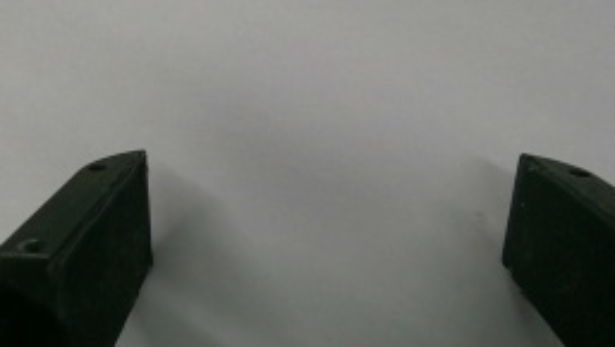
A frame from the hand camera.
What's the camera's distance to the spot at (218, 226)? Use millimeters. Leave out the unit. 111
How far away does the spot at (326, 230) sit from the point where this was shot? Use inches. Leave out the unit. 4.6
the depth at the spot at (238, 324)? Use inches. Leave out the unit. 4.3
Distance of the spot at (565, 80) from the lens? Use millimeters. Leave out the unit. 133
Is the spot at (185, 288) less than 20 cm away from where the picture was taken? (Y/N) Y
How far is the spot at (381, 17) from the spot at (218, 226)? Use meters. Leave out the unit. 0.070
